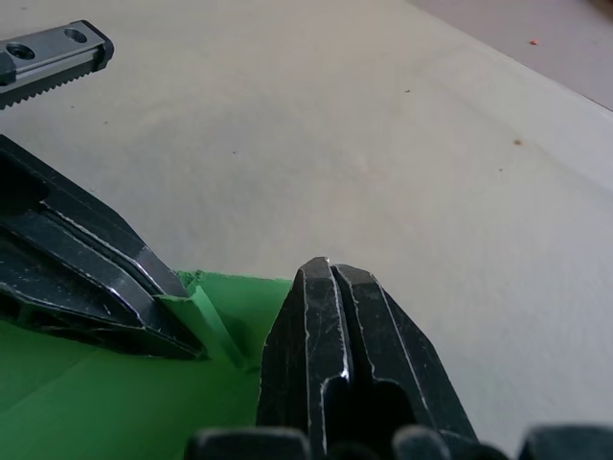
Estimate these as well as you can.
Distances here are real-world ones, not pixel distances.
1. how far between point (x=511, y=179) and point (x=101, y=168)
161 mm.
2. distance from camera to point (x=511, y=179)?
149 mm.
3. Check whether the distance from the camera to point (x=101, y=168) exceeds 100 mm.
Yes.
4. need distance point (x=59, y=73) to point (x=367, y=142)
111 mm.
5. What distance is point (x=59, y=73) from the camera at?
91 mm.
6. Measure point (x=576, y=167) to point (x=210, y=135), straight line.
154 mm.
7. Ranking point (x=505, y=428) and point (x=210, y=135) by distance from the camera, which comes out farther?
Point (x=210, y=135).
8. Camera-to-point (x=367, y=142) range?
160 mm.
